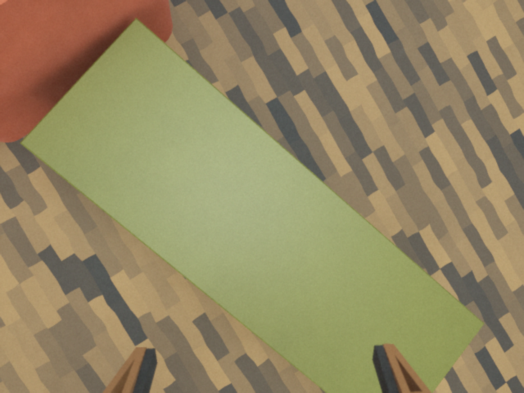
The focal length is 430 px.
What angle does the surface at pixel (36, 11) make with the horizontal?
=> 90°
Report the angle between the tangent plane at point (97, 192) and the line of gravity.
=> 90°
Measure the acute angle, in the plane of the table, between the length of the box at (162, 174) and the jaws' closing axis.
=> 41°
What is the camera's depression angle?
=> 82°
